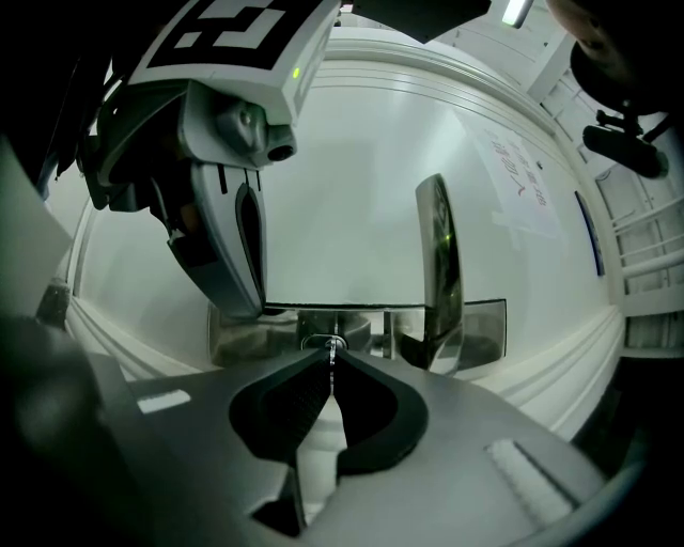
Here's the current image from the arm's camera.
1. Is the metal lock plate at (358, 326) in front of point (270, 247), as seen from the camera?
Yes.
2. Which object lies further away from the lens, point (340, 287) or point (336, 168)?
Point (336, 168).
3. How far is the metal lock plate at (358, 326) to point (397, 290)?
5.2 centimetres.
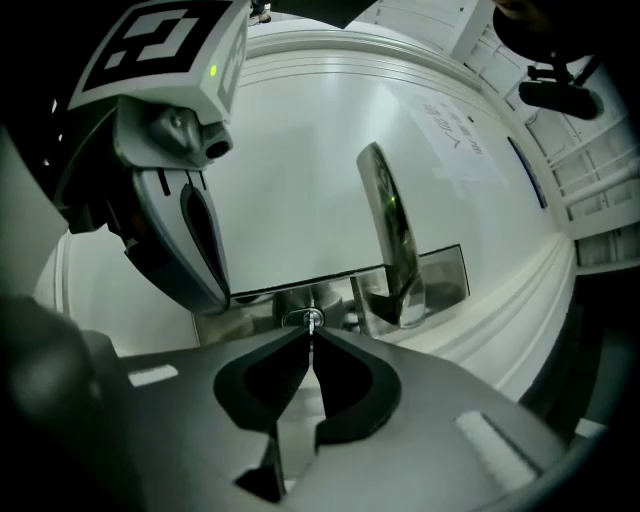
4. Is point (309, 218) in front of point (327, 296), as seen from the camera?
No.
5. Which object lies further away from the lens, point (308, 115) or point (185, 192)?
Point (308, 115).
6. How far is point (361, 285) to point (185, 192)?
15.5 centimetres.
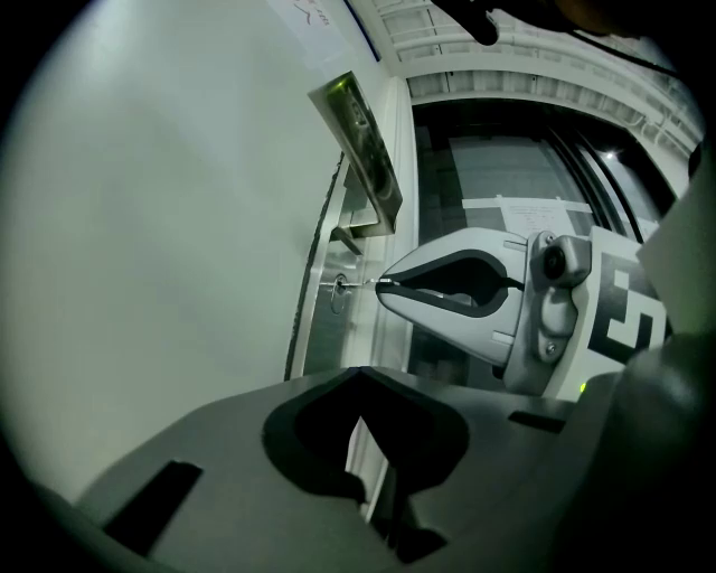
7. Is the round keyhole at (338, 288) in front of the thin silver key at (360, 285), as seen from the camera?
Yes.
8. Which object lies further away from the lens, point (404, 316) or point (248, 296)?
Point (404, 316).
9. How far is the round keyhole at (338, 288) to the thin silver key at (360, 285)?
4.0 centimetres.
